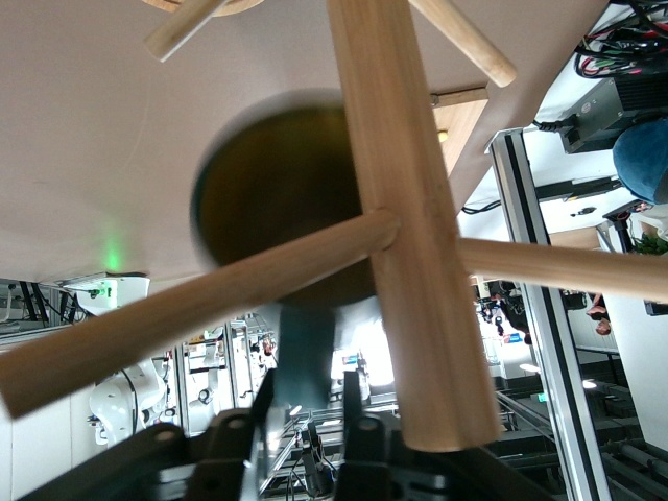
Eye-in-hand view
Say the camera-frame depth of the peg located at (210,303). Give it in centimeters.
7.5 cm
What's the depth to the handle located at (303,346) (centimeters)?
13.0 cm
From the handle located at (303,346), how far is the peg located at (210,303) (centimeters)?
6.0 cm
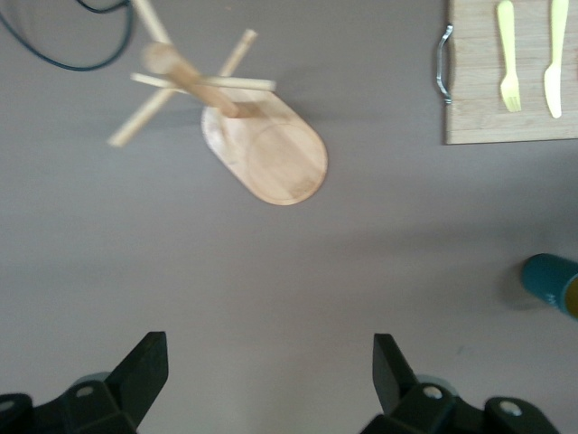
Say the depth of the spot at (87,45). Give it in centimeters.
54.5 cm
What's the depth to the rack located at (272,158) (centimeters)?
55.9 cm
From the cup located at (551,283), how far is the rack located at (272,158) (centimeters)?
46.7 cm
